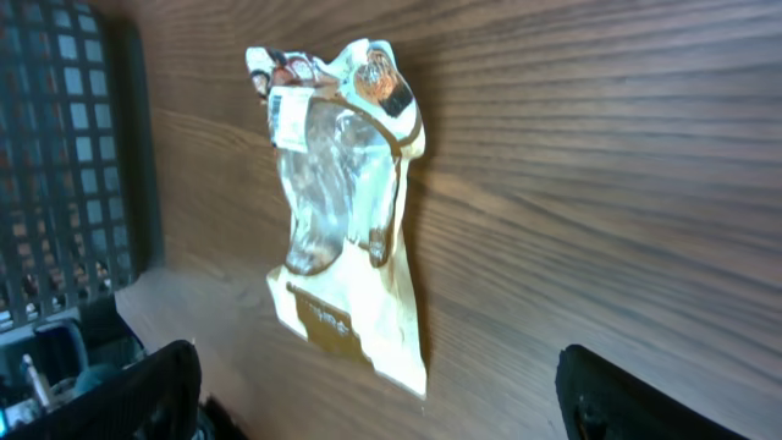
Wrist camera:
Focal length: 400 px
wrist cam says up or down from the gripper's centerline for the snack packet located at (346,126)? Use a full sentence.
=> Going by the hand-eye camera, the hand must shift toward the snack packet located at (346,126) up.
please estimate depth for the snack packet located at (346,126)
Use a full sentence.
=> The range from the camera to the snack packet located at (346,126) is 22.1 centimetres.
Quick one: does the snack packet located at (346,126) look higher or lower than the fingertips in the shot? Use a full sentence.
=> In the shot, the snack packet located at (346,126) appears higher than the fingertips.
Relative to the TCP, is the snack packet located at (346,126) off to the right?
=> no
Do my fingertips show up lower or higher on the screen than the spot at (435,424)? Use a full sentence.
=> The fingertips are higher in the picture.
